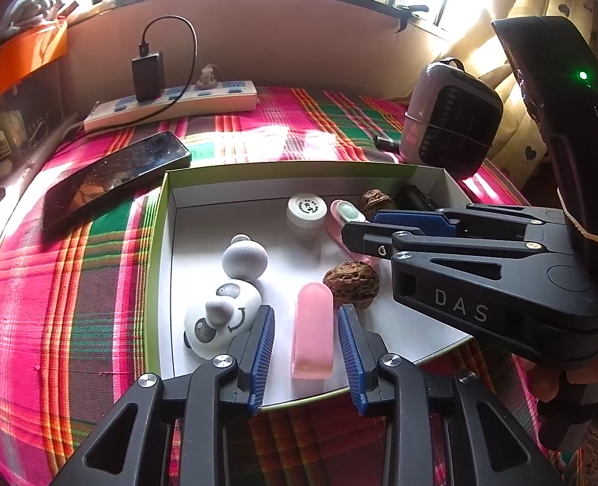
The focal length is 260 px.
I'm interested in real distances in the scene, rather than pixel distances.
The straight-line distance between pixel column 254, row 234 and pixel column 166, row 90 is 30.2 centimeters.
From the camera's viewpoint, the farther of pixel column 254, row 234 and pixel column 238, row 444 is pixel column 254, row 234.
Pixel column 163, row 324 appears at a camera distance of 11.1 centimeters.
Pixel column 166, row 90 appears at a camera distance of 29.1 centimeters.
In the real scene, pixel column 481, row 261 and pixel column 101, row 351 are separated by 18.7 centimeters, point to point.
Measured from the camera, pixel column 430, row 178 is 21.5 centimeters away.
